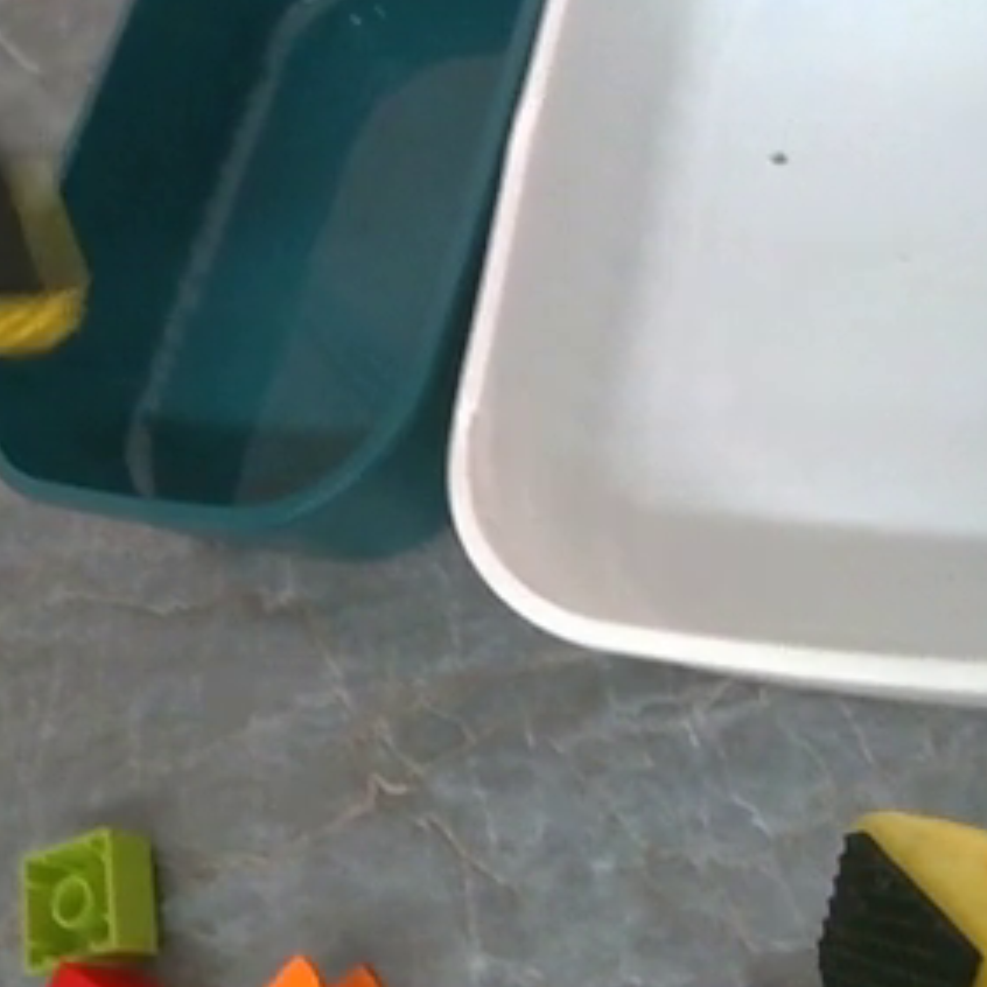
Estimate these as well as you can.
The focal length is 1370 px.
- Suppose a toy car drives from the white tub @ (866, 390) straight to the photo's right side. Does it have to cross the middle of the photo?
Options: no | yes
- no
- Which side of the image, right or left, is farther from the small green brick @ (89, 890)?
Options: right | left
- right
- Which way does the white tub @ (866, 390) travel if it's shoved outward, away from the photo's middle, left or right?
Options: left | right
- right
